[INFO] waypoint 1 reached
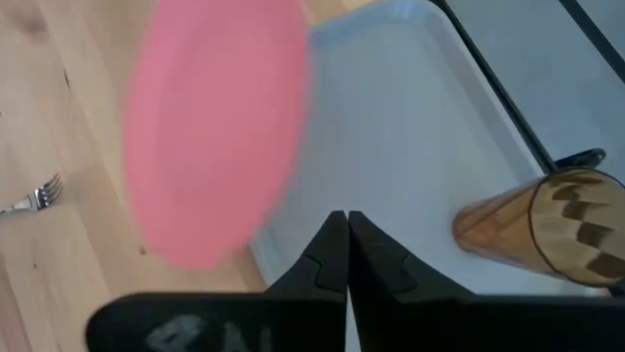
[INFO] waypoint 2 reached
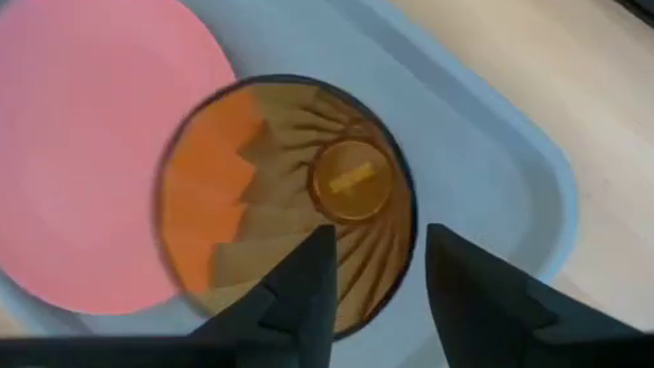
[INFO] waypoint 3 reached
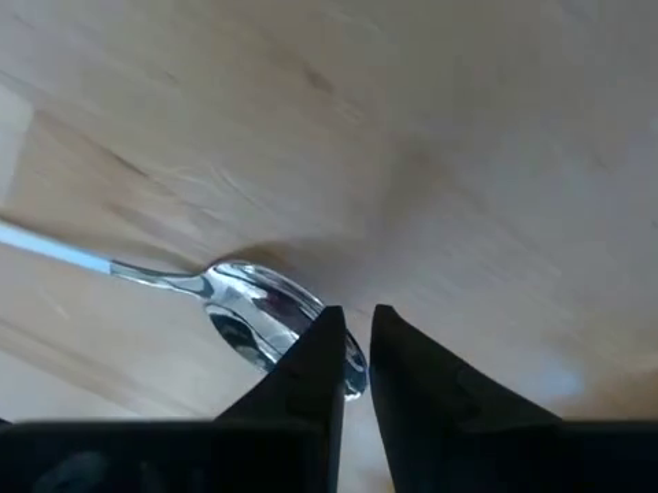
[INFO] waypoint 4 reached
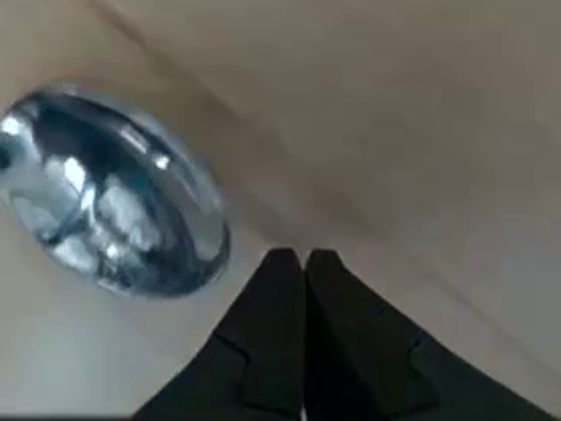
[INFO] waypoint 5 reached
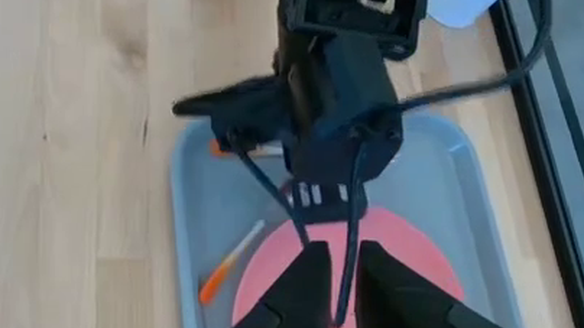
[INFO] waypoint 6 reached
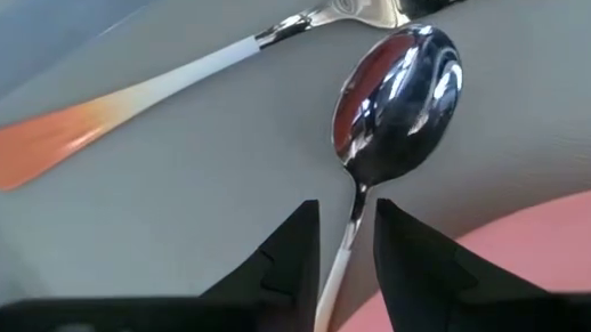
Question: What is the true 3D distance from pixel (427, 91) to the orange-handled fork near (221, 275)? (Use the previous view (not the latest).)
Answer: About 34.8cm.

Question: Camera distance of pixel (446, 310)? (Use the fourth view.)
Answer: It's about 12.5cm away.

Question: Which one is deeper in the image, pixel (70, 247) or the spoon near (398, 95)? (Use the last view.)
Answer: Looks like pixel (70, 247).

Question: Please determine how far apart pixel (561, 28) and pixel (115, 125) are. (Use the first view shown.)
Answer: That's roughly 186.0cm.

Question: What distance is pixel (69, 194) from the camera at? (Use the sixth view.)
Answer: 14.1cm from the camera.

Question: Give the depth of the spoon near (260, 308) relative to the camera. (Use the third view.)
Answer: Close to 13.0cm.

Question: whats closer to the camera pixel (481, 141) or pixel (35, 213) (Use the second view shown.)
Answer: Pixel (481, 141) is nearer the lens.

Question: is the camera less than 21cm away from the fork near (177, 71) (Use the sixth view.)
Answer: Yes

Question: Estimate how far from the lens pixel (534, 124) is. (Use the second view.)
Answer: Depth: 26.3cm.

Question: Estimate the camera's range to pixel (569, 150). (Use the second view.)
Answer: Around 26.0cm.

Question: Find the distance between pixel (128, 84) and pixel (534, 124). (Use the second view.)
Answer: Best guess: 28.4cm.

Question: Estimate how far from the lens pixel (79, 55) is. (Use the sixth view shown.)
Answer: Maybe 12.5cm.

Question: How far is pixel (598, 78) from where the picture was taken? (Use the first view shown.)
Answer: About 144.3cm from the camera.

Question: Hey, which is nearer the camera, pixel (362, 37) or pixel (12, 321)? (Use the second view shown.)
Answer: That's pixel (362, 37).

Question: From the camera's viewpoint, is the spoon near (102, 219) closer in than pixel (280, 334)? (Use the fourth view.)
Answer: No

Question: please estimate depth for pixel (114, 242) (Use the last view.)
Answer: That's 14.6cm.

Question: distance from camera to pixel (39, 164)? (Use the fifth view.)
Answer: Pixel (39, 164) sits about 41.2cm away.

